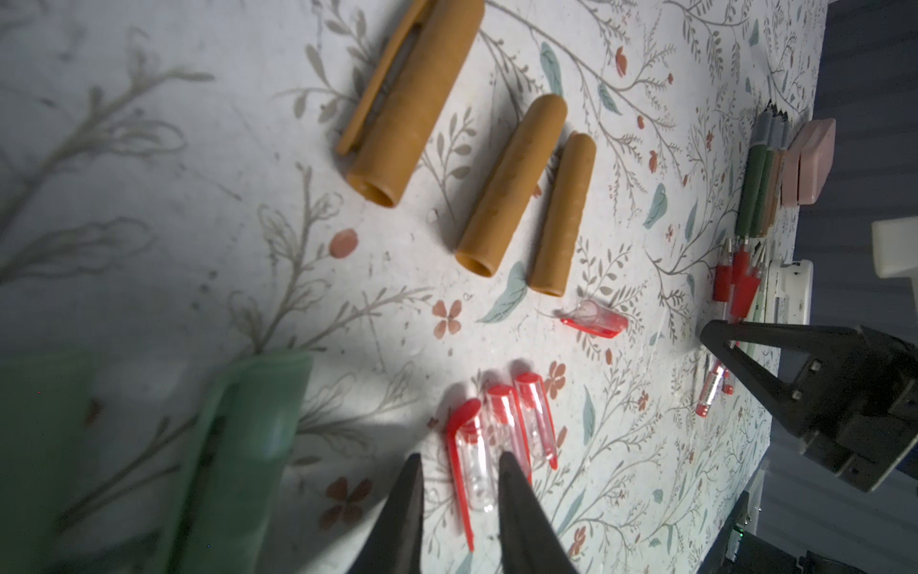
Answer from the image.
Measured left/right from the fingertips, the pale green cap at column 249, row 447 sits 41 millimetres left.
